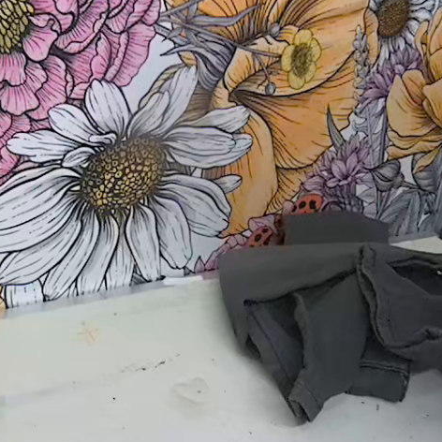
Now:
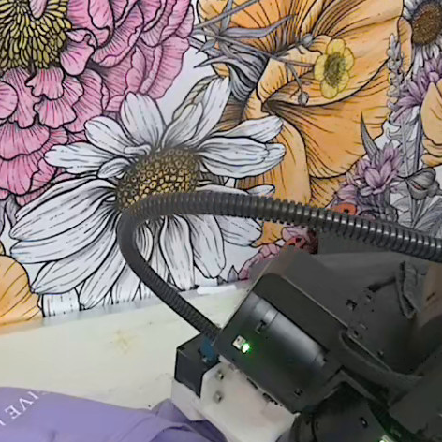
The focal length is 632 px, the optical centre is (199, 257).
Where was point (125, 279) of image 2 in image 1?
[89, 270]
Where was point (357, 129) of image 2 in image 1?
[324, 121]
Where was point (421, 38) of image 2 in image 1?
[387, 31]
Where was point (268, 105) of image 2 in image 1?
[235, 95]
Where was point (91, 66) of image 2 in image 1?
[54, 51]
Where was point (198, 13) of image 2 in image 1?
[164, 0]
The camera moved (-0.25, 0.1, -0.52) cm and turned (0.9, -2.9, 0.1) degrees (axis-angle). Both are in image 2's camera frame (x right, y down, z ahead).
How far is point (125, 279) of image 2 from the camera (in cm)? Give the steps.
Match in image 1: (89, 270)
Lens distortion: small
Without the rotation = (89, 270) rotated by (-0.9, 2.9, -0.1) degrees = (122, 280)
Parallax in x = 122 − 125 = -3 px, too small to triangulate
Depth by eye ≈ 76.6 cm
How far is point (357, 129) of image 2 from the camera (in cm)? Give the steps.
Match in image 1: (324, 121)
Lens distortion: small, but non-square pixels can throw off triangulation
Depth by eye ≈ 82.5 cm
